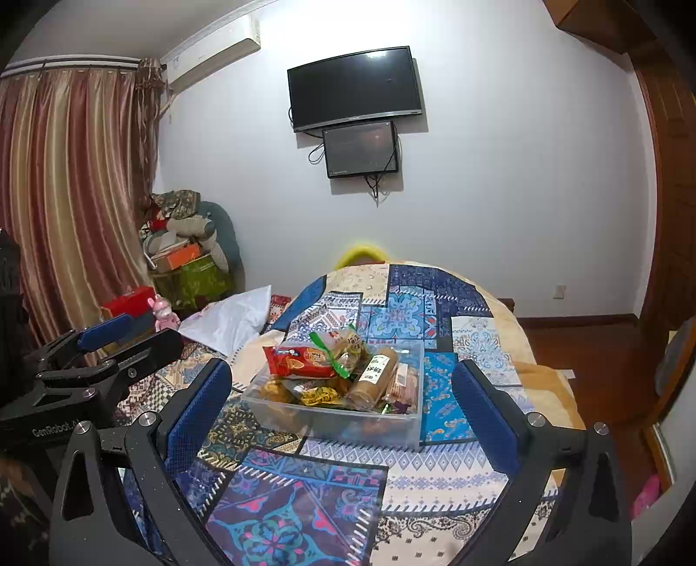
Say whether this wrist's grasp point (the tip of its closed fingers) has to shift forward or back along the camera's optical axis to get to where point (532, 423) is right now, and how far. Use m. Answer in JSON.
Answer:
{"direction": "back", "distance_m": 0.074}

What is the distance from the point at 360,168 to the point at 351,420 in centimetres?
129.0

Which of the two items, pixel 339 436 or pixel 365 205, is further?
pixel 365 205

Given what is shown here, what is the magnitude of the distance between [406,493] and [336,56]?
68.73 inches

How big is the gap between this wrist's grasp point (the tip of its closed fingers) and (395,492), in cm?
24.5

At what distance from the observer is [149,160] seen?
160.3cm

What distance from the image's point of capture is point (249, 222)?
5.670 ft

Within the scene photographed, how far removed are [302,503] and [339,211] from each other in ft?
4.822

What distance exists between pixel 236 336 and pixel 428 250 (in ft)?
3.617

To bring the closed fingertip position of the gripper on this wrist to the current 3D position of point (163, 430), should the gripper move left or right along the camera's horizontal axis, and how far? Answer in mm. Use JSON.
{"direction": "left", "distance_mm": 50}

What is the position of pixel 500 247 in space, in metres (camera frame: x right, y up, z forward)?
(0.904, 0.237, 1.323)

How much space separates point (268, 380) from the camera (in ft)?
1.300

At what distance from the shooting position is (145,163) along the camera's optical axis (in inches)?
61.91

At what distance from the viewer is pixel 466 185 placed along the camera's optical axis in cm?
125.6

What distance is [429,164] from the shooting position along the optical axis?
1.273 meters

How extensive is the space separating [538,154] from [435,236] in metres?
0.809

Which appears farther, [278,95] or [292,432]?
[278,95]

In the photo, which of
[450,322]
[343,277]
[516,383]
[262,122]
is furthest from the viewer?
[262,122]

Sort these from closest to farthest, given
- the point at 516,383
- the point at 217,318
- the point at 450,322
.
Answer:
the point at 516,383
the point at 450,322
the point at 217,318

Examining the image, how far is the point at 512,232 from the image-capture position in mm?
1267

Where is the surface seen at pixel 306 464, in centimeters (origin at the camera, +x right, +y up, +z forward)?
(-4.5, -23.6, 30.5)

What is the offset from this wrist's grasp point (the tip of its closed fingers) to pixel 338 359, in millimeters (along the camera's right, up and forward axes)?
(-4, -61, 235)

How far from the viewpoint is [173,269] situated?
1.409 meters

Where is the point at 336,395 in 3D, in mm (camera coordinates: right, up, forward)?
(-5, -150, 363)

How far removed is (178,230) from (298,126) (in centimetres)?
105.4

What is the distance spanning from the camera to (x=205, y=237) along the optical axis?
1619 mm

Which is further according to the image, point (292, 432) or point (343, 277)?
point (343, 277)
